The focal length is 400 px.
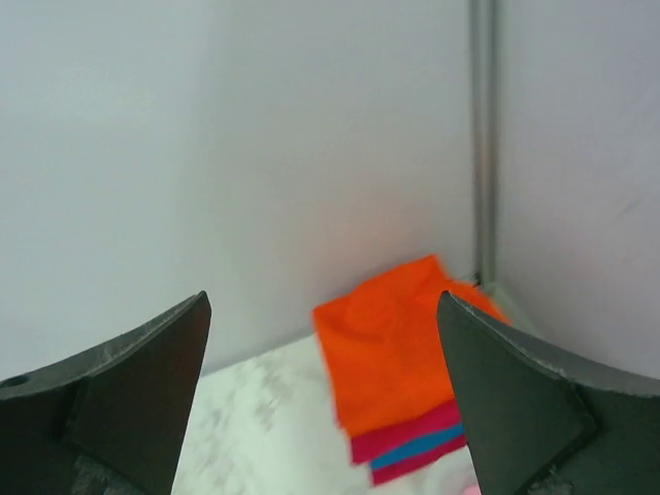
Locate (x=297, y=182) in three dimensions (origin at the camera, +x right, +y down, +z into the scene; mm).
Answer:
(-40, -86, 524)

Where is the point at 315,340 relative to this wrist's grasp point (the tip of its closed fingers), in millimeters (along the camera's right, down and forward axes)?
(-20, 135, 532)

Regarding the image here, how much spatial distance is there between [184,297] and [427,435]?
0.381 meters

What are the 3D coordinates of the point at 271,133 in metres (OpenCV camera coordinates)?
(-0.067, -0.136, 0.476)

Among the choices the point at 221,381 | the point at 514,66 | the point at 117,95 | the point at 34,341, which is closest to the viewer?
the point at 117,95

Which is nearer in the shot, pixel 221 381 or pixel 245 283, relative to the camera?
pixel 245 283

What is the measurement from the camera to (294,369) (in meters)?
0.652

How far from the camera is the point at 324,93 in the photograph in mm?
462

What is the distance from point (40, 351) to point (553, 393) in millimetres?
704

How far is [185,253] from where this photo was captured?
0.547 m

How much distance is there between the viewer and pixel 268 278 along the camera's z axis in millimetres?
612

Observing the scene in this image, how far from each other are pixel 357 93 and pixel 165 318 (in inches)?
16.34

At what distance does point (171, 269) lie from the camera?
557 millimetres

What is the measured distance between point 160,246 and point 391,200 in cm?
32.3

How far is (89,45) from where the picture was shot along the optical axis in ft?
1.241

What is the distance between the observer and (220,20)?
1.287 ft

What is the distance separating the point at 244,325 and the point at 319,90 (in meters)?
0.387

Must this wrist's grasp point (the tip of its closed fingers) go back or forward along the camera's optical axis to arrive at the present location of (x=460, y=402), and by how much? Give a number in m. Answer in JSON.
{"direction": "back", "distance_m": 0.021}

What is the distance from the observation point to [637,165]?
342mm

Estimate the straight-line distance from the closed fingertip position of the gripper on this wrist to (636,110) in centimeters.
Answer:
33.4

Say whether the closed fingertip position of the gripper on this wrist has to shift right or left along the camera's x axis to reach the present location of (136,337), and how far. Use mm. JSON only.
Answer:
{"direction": "left", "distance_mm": 47}

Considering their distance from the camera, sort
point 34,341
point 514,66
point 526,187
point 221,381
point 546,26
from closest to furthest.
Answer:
point 546,26, point 514,66, point 526,187, point 34,341, point 221,381

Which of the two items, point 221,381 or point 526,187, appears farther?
point 221,381

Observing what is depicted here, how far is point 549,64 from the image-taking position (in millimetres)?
395

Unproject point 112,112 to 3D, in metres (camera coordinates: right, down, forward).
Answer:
(-0.226, -0.142, 0.419)

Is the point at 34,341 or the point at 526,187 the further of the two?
the point at 34,341

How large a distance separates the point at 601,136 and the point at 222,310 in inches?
20.90
